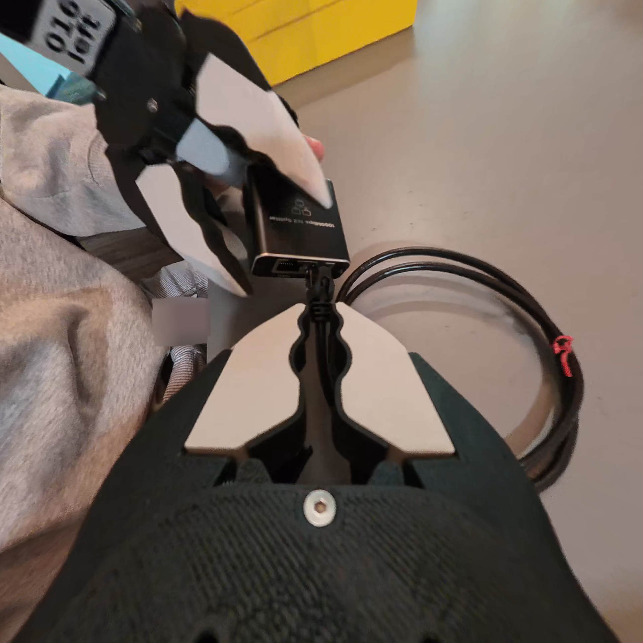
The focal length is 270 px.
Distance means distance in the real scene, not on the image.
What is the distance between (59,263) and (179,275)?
128 mm

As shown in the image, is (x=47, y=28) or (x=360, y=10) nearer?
(x=47, y=28)

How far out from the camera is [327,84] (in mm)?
341

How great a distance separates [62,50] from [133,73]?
0.094ft

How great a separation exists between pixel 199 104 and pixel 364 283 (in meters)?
0.139

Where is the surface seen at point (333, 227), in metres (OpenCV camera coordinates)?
(0.007, -0.053, 0.152)

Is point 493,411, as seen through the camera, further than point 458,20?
No

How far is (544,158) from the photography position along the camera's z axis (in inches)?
8.57

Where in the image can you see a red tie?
(562, 351)

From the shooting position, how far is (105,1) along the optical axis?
13.0 centimetres

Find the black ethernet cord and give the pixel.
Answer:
(322, 334)

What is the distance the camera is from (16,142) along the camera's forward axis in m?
0.252

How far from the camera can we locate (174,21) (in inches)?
5.35

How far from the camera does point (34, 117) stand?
0.834 ft

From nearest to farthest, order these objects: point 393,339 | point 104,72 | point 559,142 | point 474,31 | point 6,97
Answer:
point 393,339
point 104,72
point 559,142
point 6,97
point 474,31

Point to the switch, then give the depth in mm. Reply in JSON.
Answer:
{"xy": [299, 222], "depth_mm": 144}

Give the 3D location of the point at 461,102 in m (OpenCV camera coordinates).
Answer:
(0.140, -0.218, 0.269)

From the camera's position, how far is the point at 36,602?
189 millimetres

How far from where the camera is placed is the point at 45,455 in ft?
0.633

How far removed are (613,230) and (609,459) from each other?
0.147 m
